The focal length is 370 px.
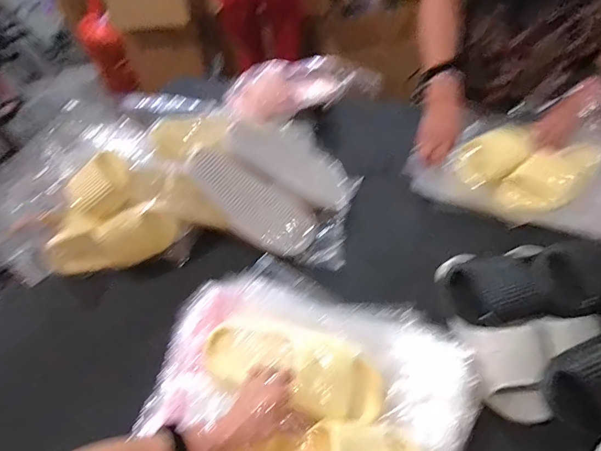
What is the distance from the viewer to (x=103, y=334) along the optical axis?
71.8cm

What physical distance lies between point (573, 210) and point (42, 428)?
1.121 metres

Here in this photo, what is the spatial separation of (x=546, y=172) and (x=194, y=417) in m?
0.796

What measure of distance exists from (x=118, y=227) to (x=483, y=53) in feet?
2.733

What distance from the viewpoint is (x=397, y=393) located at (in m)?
0.532

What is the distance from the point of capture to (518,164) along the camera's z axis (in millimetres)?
801

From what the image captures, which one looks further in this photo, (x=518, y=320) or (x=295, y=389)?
(x=518, y=320)

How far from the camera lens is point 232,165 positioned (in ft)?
2.351

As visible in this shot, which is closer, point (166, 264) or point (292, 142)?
point (166, 264)

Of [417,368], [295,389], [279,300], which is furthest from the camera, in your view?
[279,300]

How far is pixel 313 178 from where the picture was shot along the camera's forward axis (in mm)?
769

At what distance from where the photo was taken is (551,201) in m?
0.731

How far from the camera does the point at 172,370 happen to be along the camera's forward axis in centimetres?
57.1

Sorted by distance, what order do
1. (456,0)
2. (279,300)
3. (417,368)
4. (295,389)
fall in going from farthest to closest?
1. (456,0)
2. (279,300)
3. (417,368)
4. (295,389)

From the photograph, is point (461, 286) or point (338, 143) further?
point (338, 143)

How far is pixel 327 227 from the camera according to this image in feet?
2.429

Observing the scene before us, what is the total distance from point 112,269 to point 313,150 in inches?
19.79

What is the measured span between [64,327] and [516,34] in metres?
1.077

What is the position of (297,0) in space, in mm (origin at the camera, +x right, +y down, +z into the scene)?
(-19, -1030, 1699)

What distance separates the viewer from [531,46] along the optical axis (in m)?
0.793

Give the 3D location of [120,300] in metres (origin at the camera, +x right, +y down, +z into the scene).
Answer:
(-0.353, 0.146, 0.706)

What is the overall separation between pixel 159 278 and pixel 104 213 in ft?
0.527

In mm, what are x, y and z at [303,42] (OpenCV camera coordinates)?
(9, -898, 1821)
